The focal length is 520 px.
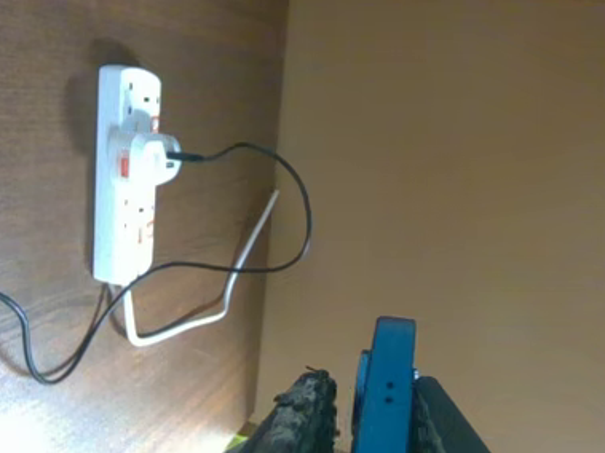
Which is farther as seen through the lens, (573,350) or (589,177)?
(573,350)

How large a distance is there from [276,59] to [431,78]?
24.7 centimetres

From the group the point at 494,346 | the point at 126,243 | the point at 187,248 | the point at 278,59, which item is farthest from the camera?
the point at 278,59

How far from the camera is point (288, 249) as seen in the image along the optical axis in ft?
2.981

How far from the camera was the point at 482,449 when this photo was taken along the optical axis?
0.210ft

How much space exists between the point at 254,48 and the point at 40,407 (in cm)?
51.6

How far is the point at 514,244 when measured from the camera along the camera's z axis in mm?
746

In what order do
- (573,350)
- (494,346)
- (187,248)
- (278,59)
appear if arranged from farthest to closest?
(278,59), (494,346), (573,350), (187,248)

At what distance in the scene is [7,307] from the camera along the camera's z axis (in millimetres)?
452

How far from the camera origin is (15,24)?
0.412 meters

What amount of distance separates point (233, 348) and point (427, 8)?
1.997 ft

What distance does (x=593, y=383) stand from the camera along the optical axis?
731 mm

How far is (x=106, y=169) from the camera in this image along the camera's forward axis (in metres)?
0.507

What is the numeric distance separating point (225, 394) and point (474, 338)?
41.1 centimetres

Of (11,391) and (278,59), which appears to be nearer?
(11,391)

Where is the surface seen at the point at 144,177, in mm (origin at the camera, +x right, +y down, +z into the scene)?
(-140, -44, 492)

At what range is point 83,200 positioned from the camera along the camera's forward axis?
0.509 metres

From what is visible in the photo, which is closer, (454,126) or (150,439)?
(150,439)

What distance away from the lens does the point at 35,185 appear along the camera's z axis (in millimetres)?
456

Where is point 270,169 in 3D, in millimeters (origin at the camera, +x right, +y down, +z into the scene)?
(-50, -94, 874)

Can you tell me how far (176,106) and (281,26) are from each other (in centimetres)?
29.7

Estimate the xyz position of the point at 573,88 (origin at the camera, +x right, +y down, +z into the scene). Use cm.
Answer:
(38.1, -19.5, 68.0)

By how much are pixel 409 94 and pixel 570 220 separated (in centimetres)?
30.6
